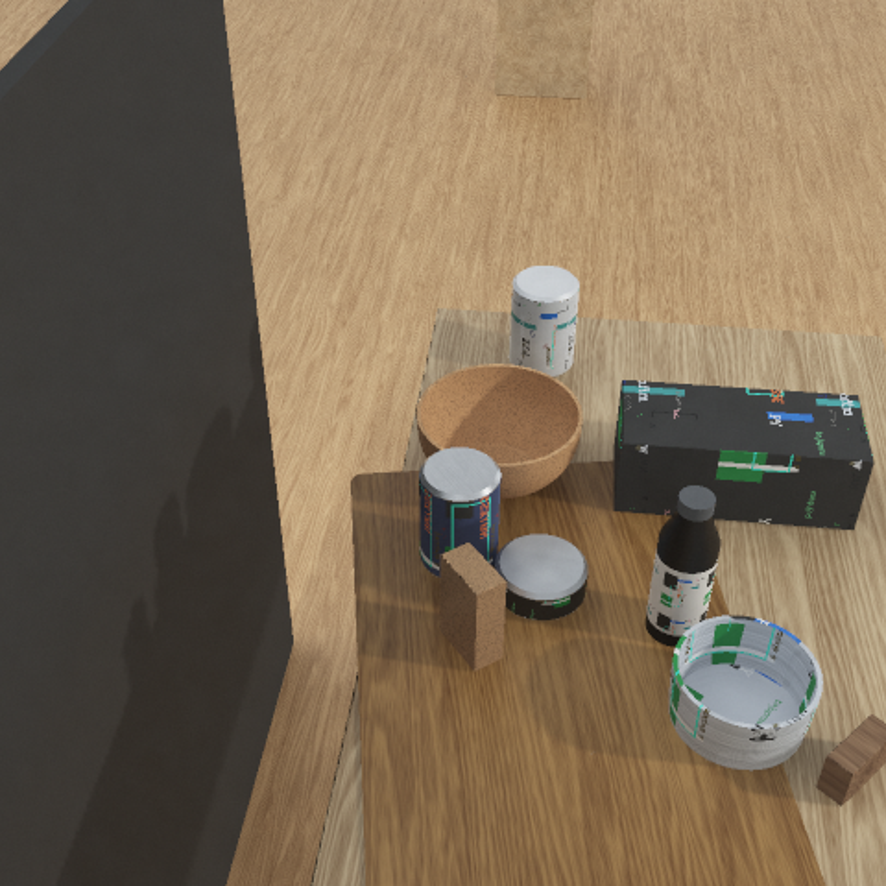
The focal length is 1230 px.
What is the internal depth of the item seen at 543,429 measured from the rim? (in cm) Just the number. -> 7.4
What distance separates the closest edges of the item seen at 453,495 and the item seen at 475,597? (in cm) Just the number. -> 4.2
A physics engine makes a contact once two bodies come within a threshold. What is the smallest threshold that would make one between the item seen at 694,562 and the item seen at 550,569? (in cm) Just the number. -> 5.7
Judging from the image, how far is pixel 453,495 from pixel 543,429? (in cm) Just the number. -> 23.8
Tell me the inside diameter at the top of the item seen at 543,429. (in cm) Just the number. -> 15.8
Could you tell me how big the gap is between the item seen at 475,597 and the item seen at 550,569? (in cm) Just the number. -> 3.4
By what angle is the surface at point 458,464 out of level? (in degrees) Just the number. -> 0
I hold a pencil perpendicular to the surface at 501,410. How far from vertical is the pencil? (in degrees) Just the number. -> 55
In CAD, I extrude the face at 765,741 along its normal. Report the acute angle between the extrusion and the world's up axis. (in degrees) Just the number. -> 88
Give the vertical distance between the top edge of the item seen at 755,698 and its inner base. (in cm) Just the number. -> 5.5
